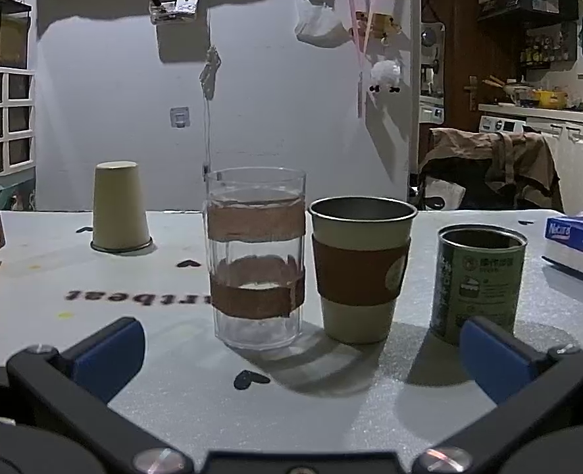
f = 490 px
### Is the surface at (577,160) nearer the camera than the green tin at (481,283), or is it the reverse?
the green tin at (481,283)

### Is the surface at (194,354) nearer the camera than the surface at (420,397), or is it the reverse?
the surface at (420,397)

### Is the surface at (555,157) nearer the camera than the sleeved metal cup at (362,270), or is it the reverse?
the sleeved metal cup at (362,270)

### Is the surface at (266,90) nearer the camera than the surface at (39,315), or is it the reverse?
the surface at (39,315)

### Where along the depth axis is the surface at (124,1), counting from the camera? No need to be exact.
47 inches

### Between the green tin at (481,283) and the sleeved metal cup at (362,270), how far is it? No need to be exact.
4 inches

